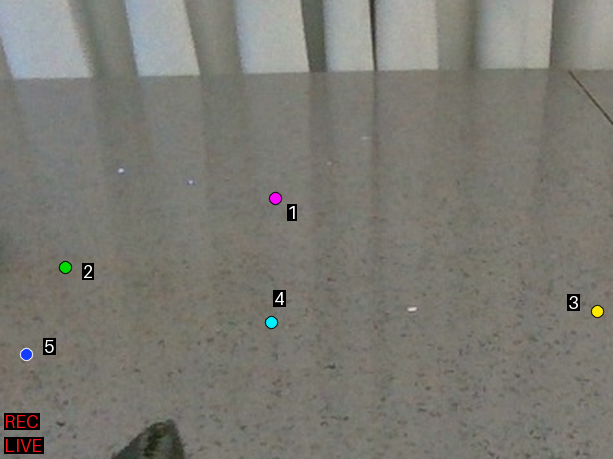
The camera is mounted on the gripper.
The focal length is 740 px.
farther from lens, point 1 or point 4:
point 1
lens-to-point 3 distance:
13.1 inches
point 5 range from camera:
13.1 inches
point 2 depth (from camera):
15.8 inches
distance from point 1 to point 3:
8.4 inches
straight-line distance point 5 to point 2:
3.0 inches
